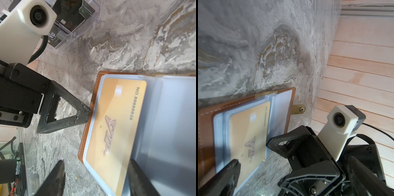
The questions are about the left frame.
Q: What size is the gold card @ 112,131 along its longest edge? Measure in m.
A: 0.087 metres.
